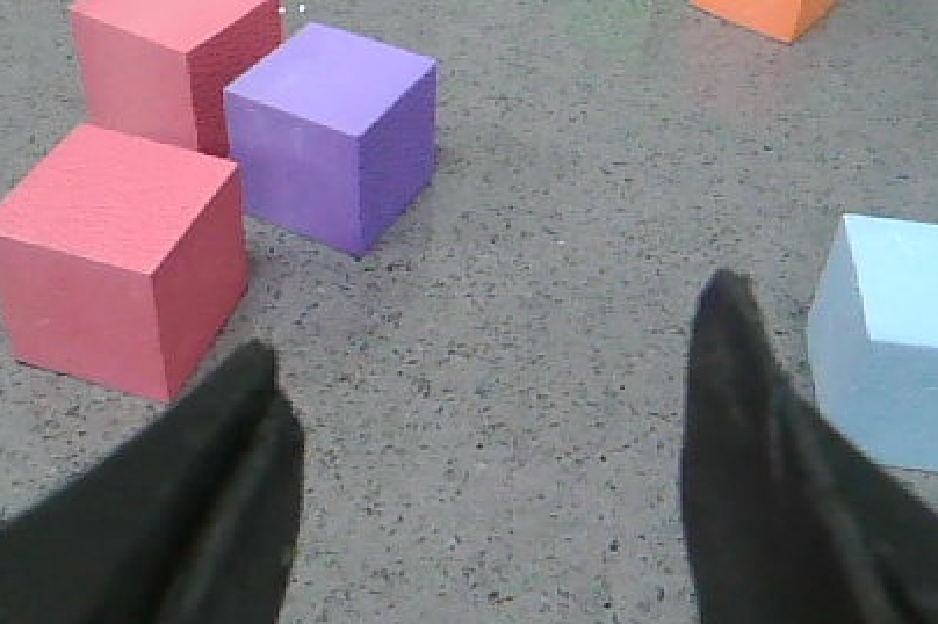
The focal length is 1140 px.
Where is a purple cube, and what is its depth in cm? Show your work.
Position in the image: (330, 119)
Endpoints: (296, 231), (359, 34)
Apparent span = sqrt((359 - 296)^2 + (231 - 34)^2) = 207 px
Actual span ≈ 8.3 cm
Depth = focal length * actual span / apparent span = 1140 * 8.3 / 207 = 45.7 cm
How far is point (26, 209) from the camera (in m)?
0.365
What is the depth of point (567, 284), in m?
0.444
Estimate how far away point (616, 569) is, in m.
0.346
